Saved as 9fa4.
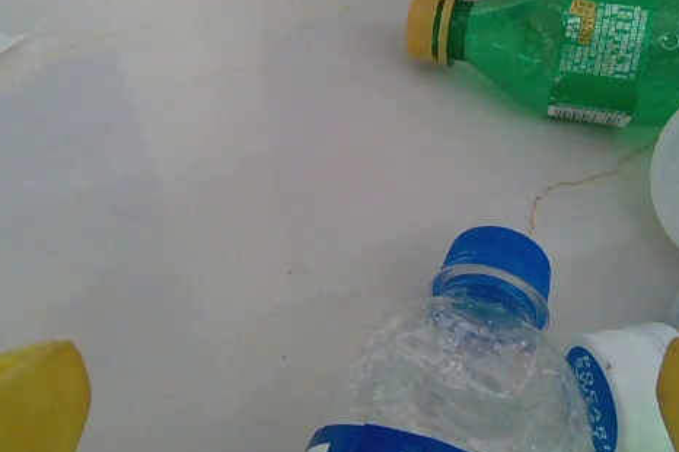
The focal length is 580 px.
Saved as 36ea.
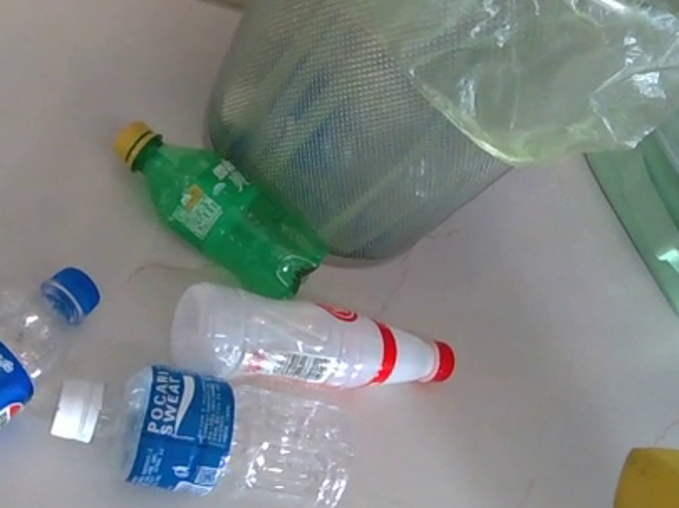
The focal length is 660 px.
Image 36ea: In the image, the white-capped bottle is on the left.
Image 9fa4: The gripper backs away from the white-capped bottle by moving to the left.
